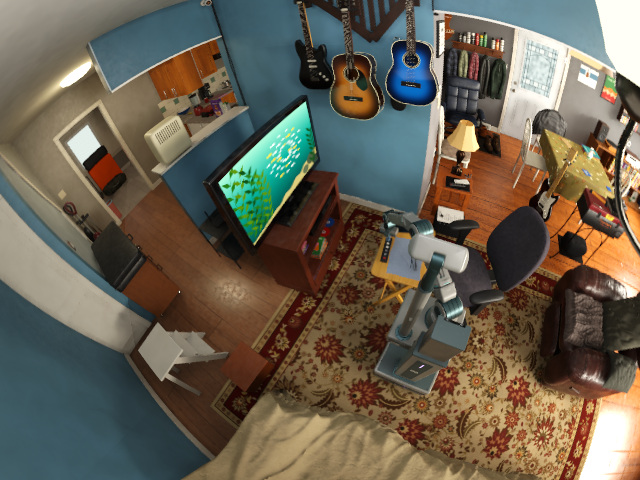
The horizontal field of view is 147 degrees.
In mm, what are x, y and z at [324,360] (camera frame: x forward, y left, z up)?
(1832, -36, -963)

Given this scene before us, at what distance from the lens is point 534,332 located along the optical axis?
154.5 centimetres

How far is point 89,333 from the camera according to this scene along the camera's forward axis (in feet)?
5.078

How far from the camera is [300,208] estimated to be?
1817mm

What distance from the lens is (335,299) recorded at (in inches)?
84.65

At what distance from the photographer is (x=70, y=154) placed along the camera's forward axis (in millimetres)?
3621

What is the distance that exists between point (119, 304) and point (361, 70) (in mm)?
2901

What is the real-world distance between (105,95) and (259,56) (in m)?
3.014

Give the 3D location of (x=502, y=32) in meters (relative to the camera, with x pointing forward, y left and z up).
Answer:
(2.088, -2.779, 3.159)

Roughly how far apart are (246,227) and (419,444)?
6.423ft

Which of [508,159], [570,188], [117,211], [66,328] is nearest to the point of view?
[66,328]

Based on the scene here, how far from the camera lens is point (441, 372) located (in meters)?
1.592

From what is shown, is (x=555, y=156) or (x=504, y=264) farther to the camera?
(x=555, y=156)

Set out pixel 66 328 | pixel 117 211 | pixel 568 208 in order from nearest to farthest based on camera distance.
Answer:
pixel 66 328, pixel 568 208, pixel 117 211

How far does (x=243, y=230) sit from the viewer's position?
141.4 cm

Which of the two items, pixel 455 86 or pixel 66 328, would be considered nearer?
pixel 66 328

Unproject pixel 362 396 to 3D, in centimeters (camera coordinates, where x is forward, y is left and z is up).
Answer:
(160.5, -32.1, -118.1)

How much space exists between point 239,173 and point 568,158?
9.458ft

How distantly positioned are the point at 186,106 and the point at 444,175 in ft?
14.727

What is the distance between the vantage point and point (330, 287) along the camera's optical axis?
223.1 cm

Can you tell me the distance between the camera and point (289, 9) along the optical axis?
1.359 meters

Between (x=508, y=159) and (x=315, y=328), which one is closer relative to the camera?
(x=315, y=328)

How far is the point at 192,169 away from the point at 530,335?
11.823ft
